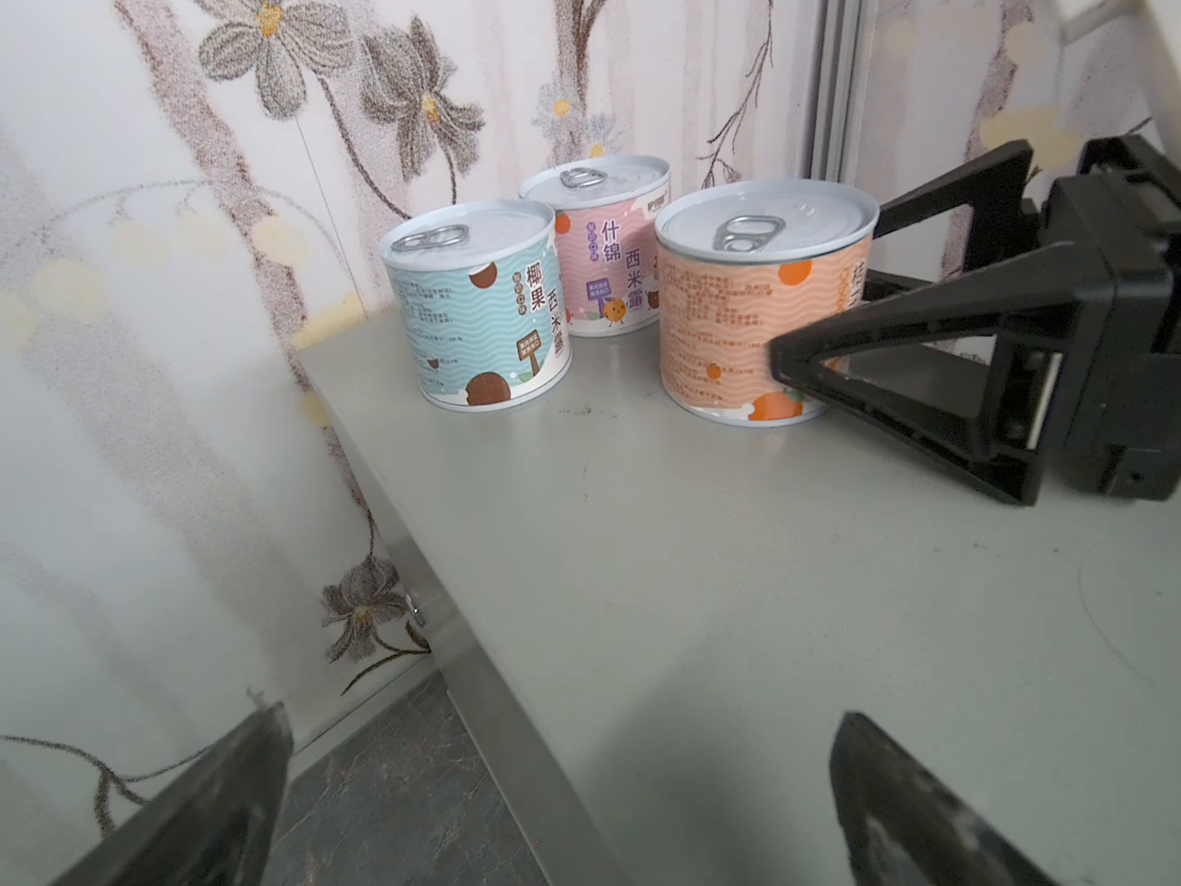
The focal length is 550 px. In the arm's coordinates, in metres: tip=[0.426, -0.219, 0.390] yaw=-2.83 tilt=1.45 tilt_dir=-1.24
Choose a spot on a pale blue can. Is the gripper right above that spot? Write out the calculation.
Pale blue can: at (469, 260)
Going straight down, the gripper lands at: (576, 825)
Gap right in the picture: about -0.025 m
Gap up in the picture: about 0.148 m
Picture right, in the arm's axes = (cos(yaw), sin(yaw)) = (cos(-2.83), sin(-2.83)) = (-0.952, -0.307)
Picture up, in the arm's axes = (-sin(yaw), cos(yaw)) = (0.307, -0.952)
Move = gap right * picture right + gap up * picture up = -0.025 * (-0.952, -0.307) + 0.148 * (0.307, -0.952) = (0.069, -0.133) m
New position = tip + move = (0.426, -0.219) + (0.069, -0.133) = (0.495, -0.352) m
Length of the move = sqrt(0.069^2 + (-0.133)^2) = 0.150 m
Lined up (within 0.02 m)? 0.150 >= 0.02, so no
